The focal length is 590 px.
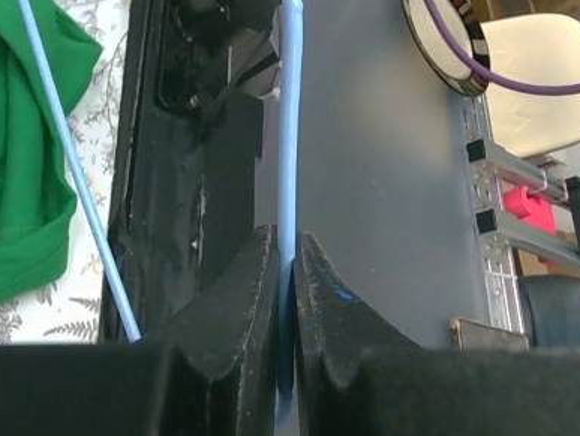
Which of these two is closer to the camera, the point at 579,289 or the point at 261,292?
the point at 261,292

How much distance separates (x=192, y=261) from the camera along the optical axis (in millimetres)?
477

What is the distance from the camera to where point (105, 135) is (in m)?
0.451

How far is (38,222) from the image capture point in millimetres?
361

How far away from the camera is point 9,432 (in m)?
0.031

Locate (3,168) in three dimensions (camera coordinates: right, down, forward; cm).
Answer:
(-17.5, -3.0, 35.7)

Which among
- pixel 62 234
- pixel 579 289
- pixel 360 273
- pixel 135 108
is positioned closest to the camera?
pixel 62 234

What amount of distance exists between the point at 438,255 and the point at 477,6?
197.4 cm

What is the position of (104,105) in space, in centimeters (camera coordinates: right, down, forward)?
(-14.6, -8.9, 45.7)

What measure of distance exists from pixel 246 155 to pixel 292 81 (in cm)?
41.3

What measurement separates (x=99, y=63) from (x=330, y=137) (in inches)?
10.39

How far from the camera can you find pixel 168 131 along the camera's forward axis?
49.5cm

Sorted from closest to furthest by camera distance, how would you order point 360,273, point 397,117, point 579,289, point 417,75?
1. point 360,273
2. point 397,117
3. point 417,75
4. point 579,289

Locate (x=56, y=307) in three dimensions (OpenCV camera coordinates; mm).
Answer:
(-155, 59, 395)

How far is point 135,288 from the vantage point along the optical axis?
0.440 metres

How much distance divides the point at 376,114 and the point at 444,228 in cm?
16.7

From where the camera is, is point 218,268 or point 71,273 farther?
point 218,268

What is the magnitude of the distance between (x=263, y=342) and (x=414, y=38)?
78.4 centimetres

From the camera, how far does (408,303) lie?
653 millimetres

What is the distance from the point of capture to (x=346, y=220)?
0.618 metres

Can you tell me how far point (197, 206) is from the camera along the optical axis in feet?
1.622

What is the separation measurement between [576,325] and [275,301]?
0.930 m
